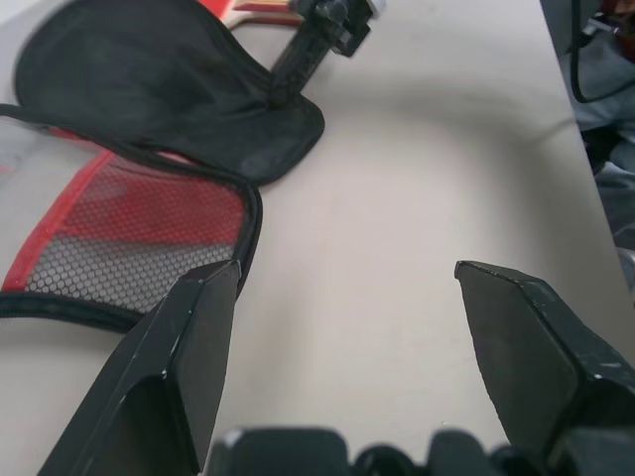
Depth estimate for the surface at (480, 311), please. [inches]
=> 3.6 in.
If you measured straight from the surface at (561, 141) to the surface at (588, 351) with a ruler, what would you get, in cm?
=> 31.5 cm.
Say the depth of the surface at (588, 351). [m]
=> 0.062 m.
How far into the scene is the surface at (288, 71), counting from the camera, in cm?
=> 28.8 cm.
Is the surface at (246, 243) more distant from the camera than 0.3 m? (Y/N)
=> N.
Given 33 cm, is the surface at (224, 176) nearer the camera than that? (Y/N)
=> Y.
